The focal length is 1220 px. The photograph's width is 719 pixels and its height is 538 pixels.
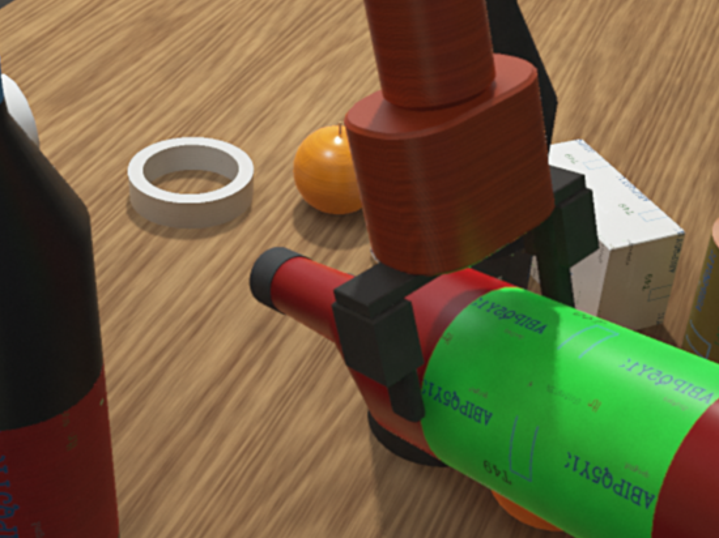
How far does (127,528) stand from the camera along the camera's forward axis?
695mm

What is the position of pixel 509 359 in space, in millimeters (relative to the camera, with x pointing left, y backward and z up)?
(-54, -439, -33)

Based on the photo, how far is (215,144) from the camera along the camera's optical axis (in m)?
0.996

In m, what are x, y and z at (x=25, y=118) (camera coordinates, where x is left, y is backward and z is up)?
(0.231, -0.845, 0.104)

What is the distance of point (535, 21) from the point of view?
127.8 centimetres

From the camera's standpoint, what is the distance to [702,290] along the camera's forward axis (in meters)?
0.793

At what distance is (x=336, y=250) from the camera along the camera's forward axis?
3.037 feet

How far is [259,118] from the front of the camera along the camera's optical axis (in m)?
1.083

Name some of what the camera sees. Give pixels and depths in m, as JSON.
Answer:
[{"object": "bottle", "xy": [633, 447], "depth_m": 0.392}]

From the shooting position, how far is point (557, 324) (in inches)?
17.50

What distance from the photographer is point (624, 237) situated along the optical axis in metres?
0.817
